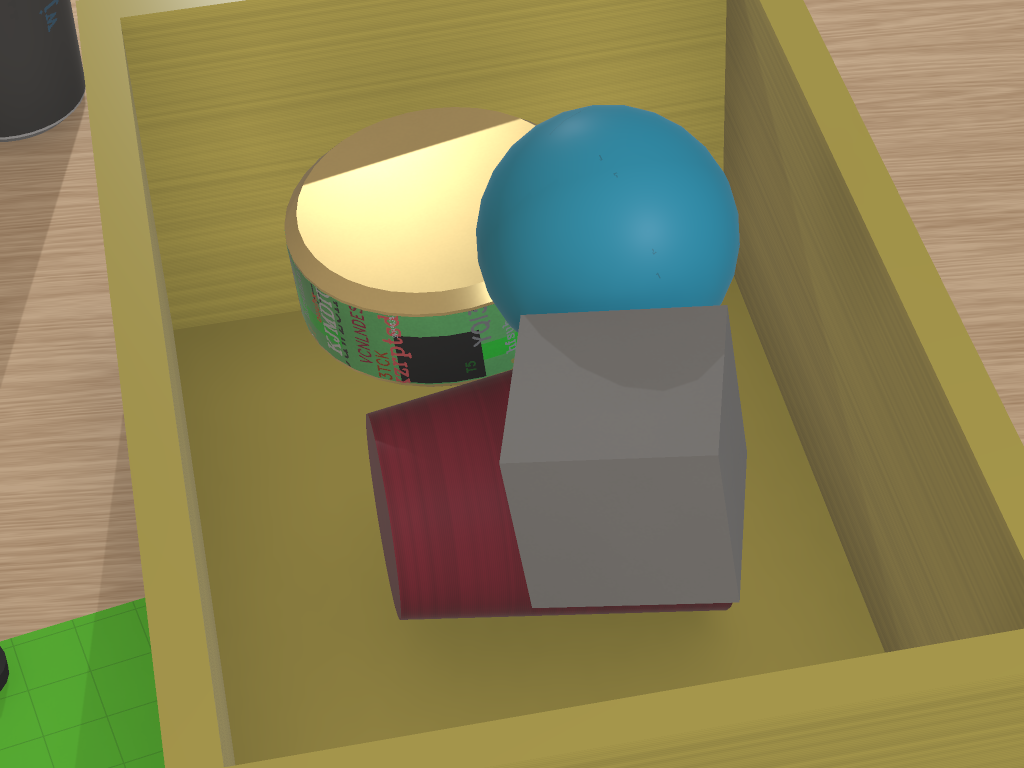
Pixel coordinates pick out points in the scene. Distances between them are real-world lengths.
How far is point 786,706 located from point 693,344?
108 millimetres

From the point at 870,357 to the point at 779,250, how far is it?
0.091m

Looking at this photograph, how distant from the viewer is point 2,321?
0.819 metres

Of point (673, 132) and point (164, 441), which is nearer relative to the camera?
point (164, 441)

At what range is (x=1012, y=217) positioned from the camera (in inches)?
32.98

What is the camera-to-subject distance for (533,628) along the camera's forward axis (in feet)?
2.319

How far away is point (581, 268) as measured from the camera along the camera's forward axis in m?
0.623

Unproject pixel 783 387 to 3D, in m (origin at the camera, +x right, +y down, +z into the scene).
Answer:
(0.081, 0.001, 0.768)

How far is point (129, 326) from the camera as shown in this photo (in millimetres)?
628

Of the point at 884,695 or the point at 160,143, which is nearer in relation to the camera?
the point at 884,695

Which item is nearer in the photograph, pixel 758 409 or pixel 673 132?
pixel 673 132

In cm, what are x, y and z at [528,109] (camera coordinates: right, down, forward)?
(0.5, -8.3, 77.5)

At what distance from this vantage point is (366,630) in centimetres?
70.9

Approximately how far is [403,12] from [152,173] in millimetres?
90

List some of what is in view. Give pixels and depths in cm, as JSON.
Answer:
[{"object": "can", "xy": [403, 248], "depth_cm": 68.9}]

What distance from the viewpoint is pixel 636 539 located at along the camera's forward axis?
1.972ft

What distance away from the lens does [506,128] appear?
72.1 centimetres

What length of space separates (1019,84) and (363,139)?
10.88 inches
